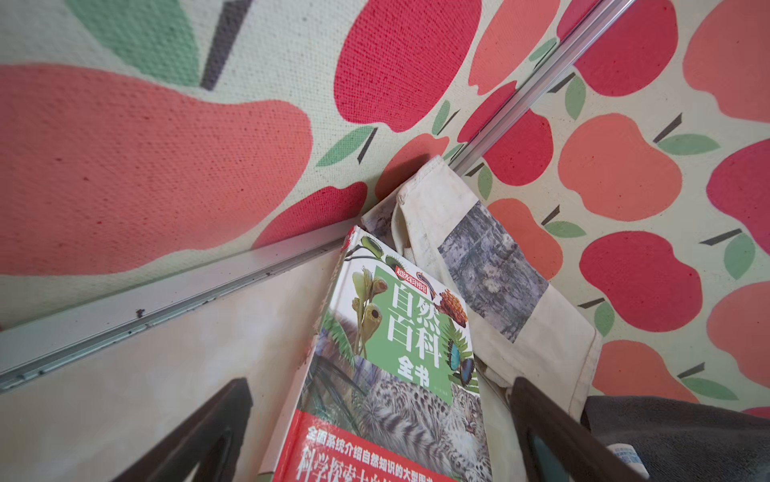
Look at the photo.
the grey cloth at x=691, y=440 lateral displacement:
right by 27 cm
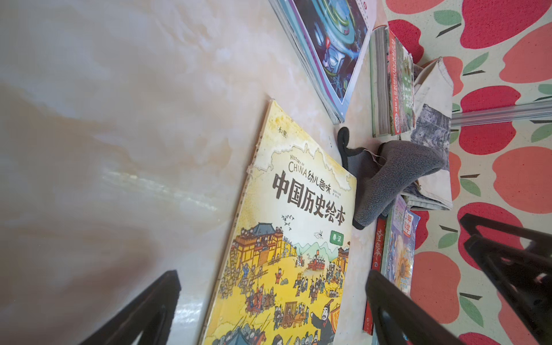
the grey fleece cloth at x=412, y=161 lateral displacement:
right by 19 cm
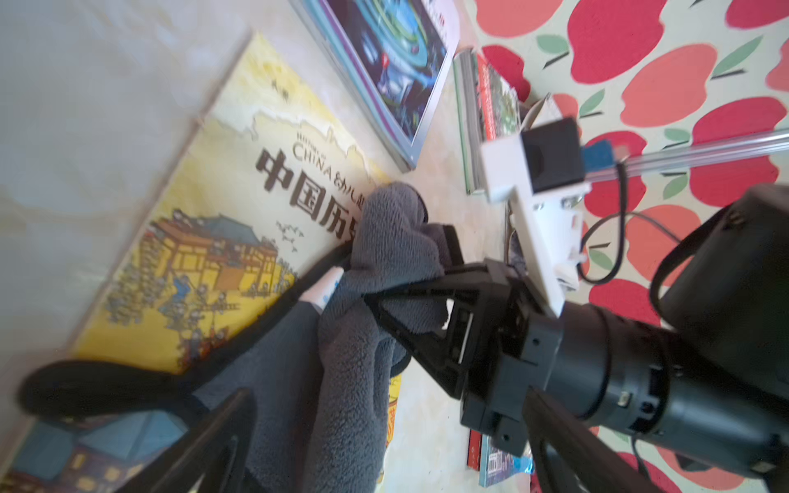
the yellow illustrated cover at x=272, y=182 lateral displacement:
left by 7 cm
